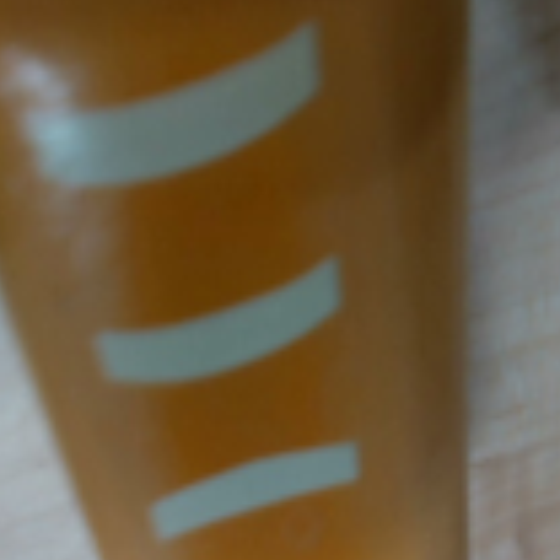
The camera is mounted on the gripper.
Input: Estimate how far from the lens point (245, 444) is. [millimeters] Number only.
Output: 65
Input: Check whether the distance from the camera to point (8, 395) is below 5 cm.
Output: No
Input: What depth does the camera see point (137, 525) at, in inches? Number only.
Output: 2.8
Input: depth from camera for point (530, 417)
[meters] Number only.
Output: 0.108
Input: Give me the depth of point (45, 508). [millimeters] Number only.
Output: 102
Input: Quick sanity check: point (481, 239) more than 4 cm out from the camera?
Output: Yes
